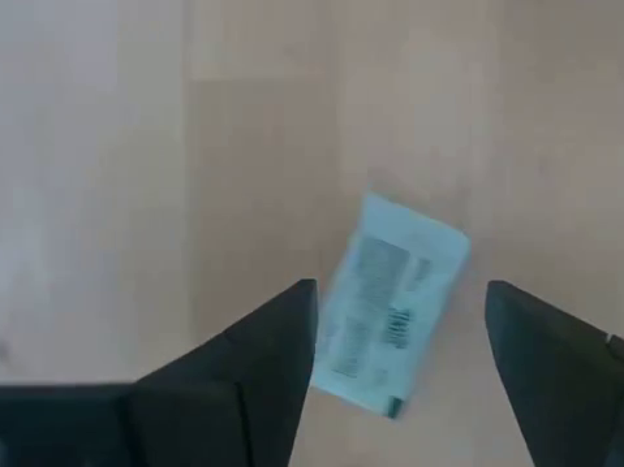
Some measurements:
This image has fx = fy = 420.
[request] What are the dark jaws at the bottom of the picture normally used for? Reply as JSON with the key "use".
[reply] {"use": "grasping and holding objects"}
[request] The object at (387, 316) — depth in millimeters? Answer in JSON.
[reply] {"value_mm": 125}
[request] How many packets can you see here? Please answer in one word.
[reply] One
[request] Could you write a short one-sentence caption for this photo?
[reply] A small pale blue-green packet lies on a light wooden surface between dark gripper fingers.
[request] Looking at the picture, what's the actual width of the object at (387, 316) in millimeters? Answer in JSON.
[reply] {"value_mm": 33}
